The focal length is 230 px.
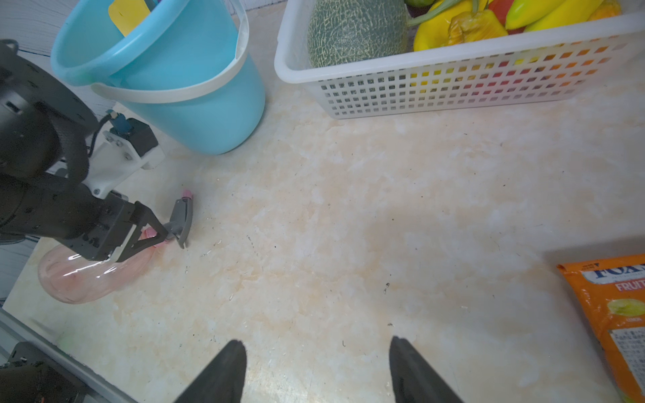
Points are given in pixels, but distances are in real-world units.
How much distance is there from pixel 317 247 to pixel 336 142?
14.0 cm

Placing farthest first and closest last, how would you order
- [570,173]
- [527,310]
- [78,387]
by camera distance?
1. [78,387]
2. [570,173]
3. [527,310]

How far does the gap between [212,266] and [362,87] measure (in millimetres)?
286

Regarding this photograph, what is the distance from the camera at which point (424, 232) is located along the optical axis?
243mm

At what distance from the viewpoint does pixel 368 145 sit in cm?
29.8

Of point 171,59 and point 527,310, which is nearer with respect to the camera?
point 527,310

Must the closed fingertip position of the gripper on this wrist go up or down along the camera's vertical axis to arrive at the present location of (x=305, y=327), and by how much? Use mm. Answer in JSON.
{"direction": "down", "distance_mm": 68}

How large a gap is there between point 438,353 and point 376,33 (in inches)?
11.43

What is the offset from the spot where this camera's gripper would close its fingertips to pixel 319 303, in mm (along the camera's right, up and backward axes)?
(2, -44, -159)

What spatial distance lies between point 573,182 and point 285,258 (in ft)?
1.003

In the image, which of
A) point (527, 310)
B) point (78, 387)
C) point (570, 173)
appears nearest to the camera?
point (527, 310)

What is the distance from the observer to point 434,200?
0.250 metres

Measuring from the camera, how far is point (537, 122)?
0.243 meters

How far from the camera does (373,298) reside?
23.8 centimetres

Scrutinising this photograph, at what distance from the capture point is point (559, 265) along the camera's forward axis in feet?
0.611

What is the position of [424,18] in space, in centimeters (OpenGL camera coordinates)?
(12.1, 20.4, -25.4)

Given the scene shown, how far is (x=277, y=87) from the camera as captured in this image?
390mm

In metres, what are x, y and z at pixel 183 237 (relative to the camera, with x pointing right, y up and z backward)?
(-0.200, -0.034, -0.336)

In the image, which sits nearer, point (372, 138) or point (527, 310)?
point (527, 310)

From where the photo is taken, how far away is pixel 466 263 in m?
0.222

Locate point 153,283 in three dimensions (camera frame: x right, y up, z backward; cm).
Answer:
(-24.6, -9.9, -33.8)

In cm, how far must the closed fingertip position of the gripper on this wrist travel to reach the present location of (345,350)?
16.1

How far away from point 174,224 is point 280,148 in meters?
0.191

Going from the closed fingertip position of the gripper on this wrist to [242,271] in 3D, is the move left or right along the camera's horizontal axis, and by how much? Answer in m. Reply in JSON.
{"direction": "left", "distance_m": 0.100}

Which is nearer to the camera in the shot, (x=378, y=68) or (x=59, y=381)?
(x=378, y=68)

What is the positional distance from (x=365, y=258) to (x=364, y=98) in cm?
17.4

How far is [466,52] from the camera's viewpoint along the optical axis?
0.587 ft
